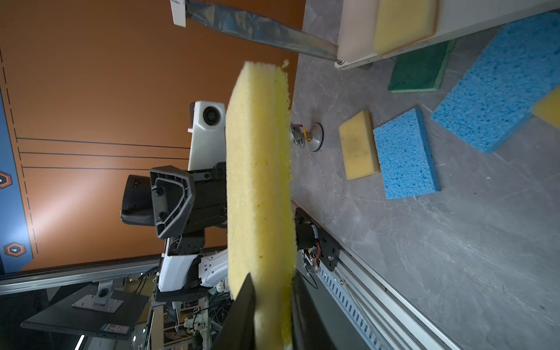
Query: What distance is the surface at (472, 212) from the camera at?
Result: Around 9.6 in.
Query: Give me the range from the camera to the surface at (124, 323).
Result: About 22.3 in from the camera.
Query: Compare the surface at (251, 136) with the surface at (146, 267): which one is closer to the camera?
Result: I'd say the surface at (251, 136).
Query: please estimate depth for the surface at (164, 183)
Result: 7.5 in, roughly.
